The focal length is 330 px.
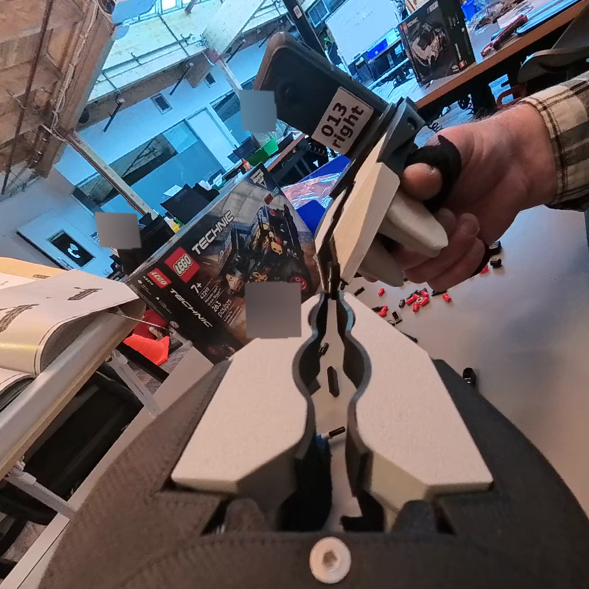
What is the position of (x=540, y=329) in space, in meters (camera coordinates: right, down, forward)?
(0.188, 0.029, 0.231)

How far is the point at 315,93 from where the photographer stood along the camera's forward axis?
239 mm

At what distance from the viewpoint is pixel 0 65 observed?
5.128 metres

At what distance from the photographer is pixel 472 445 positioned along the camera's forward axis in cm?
6.3

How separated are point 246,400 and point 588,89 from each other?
30.1cm

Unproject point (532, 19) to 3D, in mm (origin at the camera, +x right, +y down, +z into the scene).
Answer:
(860, -973, 1220)

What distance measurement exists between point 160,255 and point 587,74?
39.2 centimetres

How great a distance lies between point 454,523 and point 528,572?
0.012 m

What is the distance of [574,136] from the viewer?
22.0 cm

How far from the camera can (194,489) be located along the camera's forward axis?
62 mm

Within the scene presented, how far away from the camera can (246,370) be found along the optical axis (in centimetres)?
9.1

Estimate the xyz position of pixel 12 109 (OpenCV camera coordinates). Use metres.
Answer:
(-4.192, -2.684, 5.922)

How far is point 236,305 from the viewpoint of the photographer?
411 mm

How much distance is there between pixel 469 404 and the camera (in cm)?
7.3

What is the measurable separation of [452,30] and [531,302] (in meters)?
1.497

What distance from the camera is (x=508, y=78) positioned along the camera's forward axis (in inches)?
58.28
